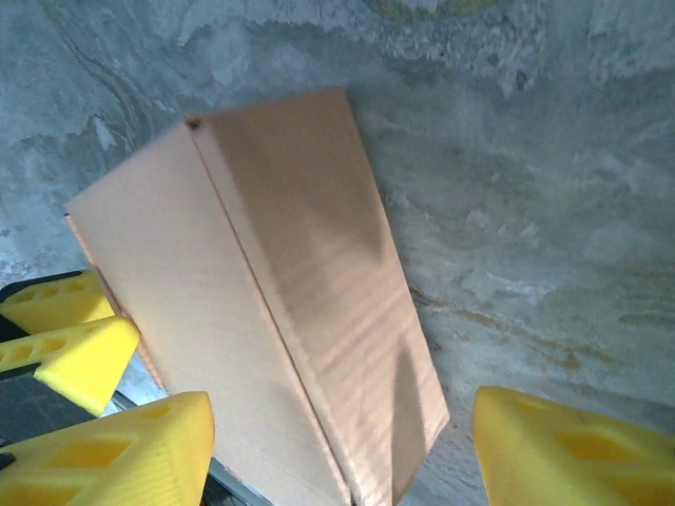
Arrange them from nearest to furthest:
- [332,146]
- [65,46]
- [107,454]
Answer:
[107,454]
[332,146]
[65,46]

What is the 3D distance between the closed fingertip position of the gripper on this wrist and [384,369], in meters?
0.020

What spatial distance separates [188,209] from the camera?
3.71 inches

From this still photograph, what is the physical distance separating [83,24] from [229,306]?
0.552ft

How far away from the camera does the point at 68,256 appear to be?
432 millimetres

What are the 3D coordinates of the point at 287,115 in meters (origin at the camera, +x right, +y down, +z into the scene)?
(-0.011, -0.030, 0.090)

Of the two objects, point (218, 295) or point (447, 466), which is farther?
point (447, 466)

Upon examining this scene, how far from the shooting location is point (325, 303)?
9.6 cm

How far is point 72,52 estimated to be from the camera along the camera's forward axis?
0.206 meters

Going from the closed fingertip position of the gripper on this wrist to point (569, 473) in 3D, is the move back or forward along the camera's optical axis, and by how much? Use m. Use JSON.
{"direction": "back", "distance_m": 0.035}

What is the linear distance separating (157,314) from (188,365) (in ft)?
0.074

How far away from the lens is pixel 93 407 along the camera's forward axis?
0.173m

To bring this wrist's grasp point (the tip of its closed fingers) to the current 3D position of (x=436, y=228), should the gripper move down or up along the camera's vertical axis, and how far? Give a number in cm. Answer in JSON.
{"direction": "up", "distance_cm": 4.2}

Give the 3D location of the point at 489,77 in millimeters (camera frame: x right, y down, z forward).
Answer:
(30, -35, 80)

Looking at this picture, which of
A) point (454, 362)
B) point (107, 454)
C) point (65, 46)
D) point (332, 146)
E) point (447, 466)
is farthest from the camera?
point (65, 46)

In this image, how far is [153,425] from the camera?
0.245 ft

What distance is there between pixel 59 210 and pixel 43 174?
34 mm

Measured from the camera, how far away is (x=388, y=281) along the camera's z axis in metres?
0.112

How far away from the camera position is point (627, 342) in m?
0.084

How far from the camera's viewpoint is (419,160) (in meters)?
0.099

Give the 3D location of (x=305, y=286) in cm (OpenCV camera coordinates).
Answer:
(-0.8, 0.7, 9.2)

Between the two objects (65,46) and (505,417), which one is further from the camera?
(65,46)

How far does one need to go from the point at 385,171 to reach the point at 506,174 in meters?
0.032

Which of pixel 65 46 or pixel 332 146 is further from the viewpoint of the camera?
pixel 65 46

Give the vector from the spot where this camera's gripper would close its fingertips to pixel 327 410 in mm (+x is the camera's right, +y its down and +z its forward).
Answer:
(-4, 1, 3)

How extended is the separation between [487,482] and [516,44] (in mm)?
88
